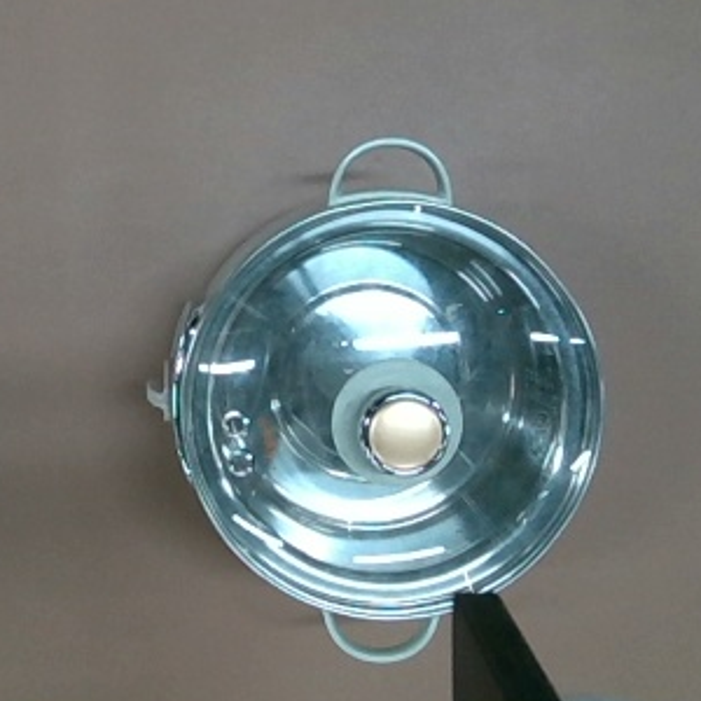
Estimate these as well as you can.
| width of the pot in scene | 250 millimeters |
